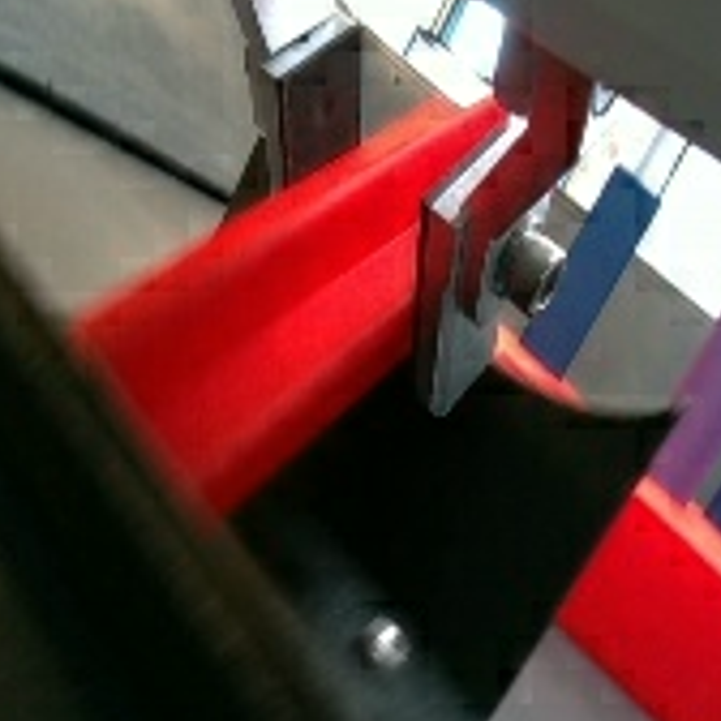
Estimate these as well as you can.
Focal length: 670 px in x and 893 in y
What's the depth of the spot at pixel x=650, y=594 in this frame? No need to be exact. 250 mm.
please estimate depth for the spot at pixel x=126, y=173
No need to be exact. 331 mm.
What's the depth to the spot at pixel x=624, y=289? No need to be exact. 565 mm.
Say the depth of the spot at pixel x=79, y=143. No need to be exact. 315 mm.
